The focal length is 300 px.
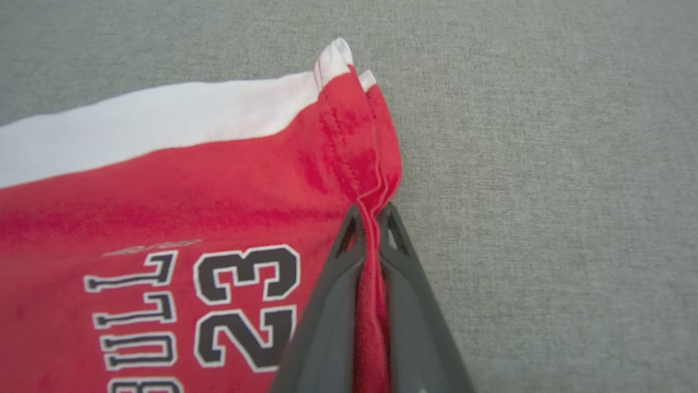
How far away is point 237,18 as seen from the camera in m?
0.163

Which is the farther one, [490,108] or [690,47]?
[690,47]

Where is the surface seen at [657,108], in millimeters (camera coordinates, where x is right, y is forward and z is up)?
(159, 145, 46)

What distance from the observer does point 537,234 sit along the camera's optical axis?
0.390 ft

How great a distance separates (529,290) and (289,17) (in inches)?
6.87

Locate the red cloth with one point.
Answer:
(151, 201)

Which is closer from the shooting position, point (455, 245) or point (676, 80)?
point (455, 245)

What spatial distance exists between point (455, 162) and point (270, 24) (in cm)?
12.2

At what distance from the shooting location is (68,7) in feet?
0.557

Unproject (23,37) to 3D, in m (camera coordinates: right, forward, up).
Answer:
(-0.181, 0.159, 0.088)

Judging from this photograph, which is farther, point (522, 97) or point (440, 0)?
point (440, 0)

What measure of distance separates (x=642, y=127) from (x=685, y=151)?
2.4 cm

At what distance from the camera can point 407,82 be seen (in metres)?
0.145

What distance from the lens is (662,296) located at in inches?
4.40

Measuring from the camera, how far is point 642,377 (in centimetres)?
10.2

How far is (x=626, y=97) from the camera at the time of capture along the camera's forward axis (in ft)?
0.480

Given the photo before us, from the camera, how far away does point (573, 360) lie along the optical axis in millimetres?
104

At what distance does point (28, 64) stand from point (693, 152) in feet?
1.112
